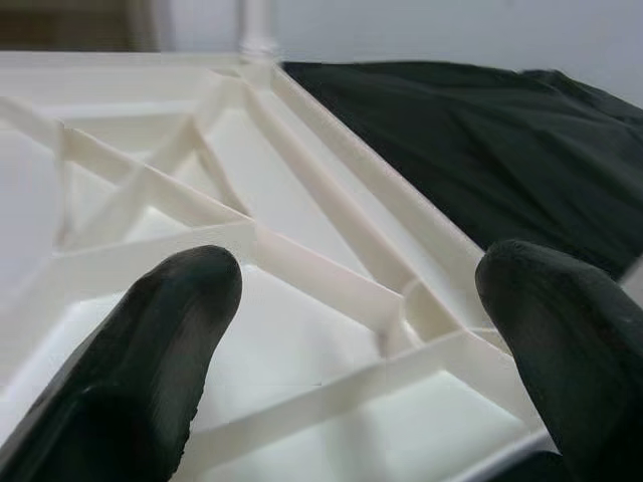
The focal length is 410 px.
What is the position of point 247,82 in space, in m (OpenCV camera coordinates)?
(-0.082, -0.161, 0.428)

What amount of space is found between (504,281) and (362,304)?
4.65 inches

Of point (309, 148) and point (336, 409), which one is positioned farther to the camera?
point (309, 148)

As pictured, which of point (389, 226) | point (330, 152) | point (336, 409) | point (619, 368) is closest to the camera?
point (619, 368)

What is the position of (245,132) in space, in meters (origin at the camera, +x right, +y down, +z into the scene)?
(-0.074, -0.096, 0.374)

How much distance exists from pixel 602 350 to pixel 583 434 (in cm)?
1.5

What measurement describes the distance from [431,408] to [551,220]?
17.6cm

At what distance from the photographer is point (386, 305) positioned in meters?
0.199

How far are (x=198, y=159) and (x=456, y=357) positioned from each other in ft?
0.762

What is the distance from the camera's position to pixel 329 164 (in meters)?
0.317

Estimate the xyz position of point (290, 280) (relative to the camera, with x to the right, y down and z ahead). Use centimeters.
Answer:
(-1.9, 2.3, 22.0)

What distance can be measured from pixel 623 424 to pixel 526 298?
0.027m

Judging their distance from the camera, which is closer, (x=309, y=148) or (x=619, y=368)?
(x=619, y=368)

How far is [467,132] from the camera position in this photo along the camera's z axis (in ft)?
1.262

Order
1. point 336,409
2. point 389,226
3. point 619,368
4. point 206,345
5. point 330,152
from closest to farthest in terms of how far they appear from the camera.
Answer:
point 619,368 < point 206,345 < point 336,409 < point 389,226 < point 330,152

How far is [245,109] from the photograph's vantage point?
409 millimetres

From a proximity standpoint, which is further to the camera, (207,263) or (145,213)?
(145,213)

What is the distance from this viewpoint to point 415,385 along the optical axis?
174 mm

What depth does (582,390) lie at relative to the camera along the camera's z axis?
2.59 inches

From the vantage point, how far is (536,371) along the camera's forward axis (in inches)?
3.09

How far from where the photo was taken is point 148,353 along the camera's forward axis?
6.1 cm

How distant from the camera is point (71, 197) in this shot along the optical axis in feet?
0.830

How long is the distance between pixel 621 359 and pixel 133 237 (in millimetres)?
238
